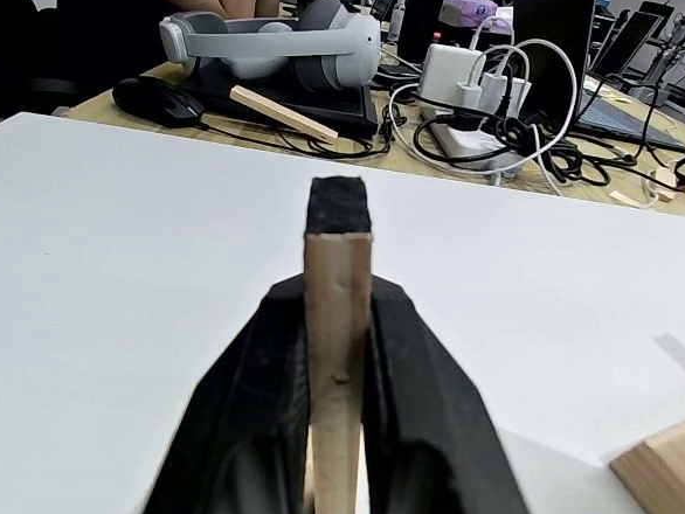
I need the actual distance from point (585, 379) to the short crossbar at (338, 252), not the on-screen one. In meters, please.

0.229 meters.

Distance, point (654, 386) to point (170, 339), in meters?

0.297 meters.

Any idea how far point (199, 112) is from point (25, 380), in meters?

0.365 meters.

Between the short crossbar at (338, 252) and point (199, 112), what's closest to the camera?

The short crossbar at (338, 252).

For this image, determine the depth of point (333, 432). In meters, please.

0.082 meters.

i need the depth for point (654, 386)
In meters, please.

0.222 meters.

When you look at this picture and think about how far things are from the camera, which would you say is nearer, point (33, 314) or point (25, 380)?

Point (25, 380).

